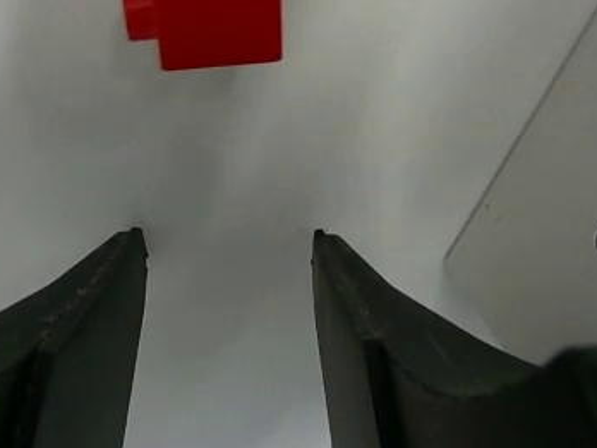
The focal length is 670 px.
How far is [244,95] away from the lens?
138mm

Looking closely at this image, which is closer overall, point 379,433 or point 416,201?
point 379,433

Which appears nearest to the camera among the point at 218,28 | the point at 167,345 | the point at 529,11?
the point at 218,28

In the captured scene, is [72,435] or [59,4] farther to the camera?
[59,4]

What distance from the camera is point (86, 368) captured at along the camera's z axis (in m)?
0.103

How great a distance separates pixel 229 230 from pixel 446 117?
55 millimetres

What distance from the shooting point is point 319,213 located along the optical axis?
0.515ft

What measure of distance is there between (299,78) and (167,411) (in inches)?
3.77

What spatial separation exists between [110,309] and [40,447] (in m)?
0.038

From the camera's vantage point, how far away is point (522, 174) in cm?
15.3

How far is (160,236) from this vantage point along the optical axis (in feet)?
0.496

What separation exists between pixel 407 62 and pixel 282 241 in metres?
0.050

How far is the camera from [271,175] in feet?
0.489

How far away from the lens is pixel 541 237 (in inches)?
5.63

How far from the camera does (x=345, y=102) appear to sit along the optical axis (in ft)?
0.471

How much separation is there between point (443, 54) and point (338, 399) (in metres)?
0.075

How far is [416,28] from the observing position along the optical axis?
13.8 centimetres

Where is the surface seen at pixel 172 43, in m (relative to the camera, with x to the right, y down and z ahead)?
(-0.019, -0.027, 0.099)

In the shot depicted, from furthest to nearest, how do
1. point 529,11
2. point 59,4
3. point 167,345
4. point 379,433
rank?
point 167,345
point 529,11
point 59,4
point 379,433

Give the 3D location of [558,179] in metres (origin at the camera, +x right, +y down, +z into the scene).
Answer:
(0.054, -0.009, 0.142)

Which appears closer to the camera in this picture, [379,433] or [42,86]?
[379,433]

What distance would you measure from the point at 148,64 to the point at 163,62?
0.032 metres

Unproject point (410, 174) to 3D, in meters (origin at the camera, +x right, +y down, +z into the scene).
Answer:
(0.026, -0.012, 0.157)
